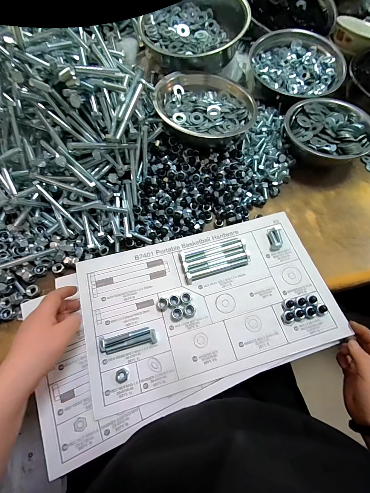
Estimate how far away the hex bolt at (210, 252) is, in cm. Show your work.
Endpoints: (180, 255), (246, 249)
Real size ≈ 11.3 cm
Apparent size = sqrt((246 - 180)^2 + (255 - 249)^2) = 66 px
Focal length ≈ 230 px
Distance = focal length * real size / apparent size = 230 * 11.3 / 66 = 39.4 cm
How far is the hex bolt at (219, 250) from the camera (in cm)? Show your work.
Endpoints: (183, 255), (249, 255)
Real size ≈ 11.1 cm
Apparent size = 249 - 183 = 66 px
Distance = focal length * real size / apparent size = 230 * 11.1 / 66 = 38.7 cm
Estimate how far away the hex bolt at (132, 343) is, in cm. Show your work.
Endpoints: (102, 347), (156, 334)
Real size ≈ 7.8 cm
Apparent size = sqrt((156 - 102)^2 + (347 - 334)^2) = 56 px
Distance = focal length * real size / apparent size = 230 * 7.8 / 56 = 32.0 cm
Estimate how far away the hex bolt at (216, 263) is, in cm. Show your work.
Endpoints: (183, 270), (249, 254)
Real size ≈ 11.3 cm
Apparent size = sqrt((249 - 183)^2 + (270 - 254)^2) = 68 px
Distance = focal length * real size / apparent size = 230 * 11.3 / 68 = 38.2 cm
